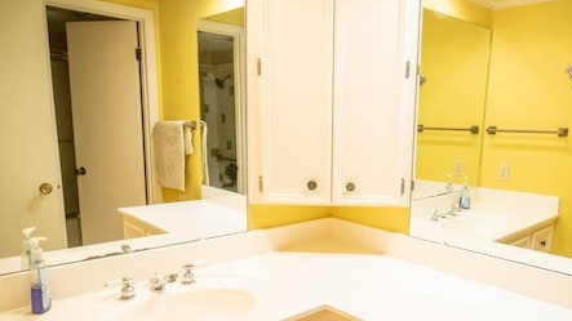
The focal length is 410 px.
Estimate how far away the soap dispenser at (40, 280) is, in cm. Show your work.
Edges: (37, 236), (41, 314)
Physical span ≈ 21.8 cm
Span in the image = √((41 − 37)² + (314 − 236)²) = 78 px
Distance from the camera = focal length × physical span ÷ span in the image = 410 × 21.8 ÷ 78 = 114.6 cm
